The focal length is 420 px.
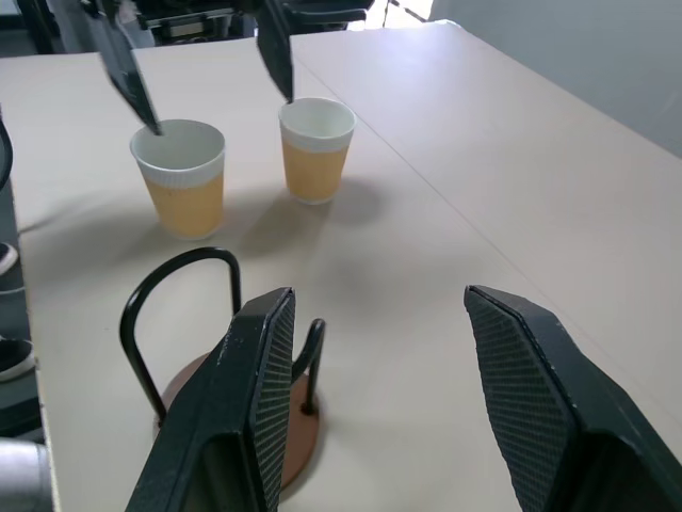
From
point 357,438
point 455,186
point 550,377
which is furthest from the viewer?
point 455,186

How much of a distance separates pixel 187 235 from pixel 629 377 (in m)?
0.387

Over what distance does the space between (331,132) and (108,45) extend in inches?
9.21

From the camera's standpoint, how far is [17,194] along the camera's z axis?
1.260ft

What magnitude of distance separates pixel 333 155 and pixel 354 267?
0.106m

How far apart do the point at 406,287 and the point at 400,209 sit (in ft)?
0.335

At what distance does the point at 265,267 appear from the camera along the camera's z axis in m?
0.367

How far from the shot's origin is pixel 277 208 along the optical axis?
416mm

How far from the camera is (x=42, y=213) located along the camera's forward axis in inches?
14.67

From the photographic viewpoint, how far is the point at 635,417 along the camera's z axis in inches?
2.40

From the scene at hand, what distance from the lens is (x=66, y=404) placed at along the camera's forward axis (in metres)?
0.269

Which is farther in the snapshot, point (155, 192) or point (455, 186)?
point (455, 186)

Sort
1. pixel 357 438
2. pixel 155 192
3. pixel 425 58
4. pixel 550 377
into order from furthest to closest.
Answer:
pixel 425 58 > pixel 155 192 > pixel 357 438 > pixel 550 377

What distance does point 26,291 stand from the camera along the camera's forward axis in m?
0.323

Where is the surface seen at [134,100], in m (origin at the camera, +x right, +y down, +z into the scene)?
(-0.102, -0.079, 0.211)

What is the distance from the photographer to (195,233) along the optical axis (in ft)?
1.215

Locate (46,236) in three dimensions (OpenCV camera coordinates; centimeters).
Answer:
(-25.0, -1.7, 35.8)

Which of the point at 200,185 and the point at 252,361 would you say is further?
the point at 200,185

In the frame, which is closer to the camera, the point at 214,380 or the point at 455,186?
the point at 214,380

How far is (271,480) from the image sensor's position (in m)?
0.069

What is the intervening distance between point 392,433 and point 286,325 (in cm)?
22.0

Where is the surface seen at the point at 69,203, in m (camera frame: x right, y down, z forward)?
(-0.247, -0.049, 0.385)

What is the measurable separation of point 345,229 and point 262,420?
349 mm
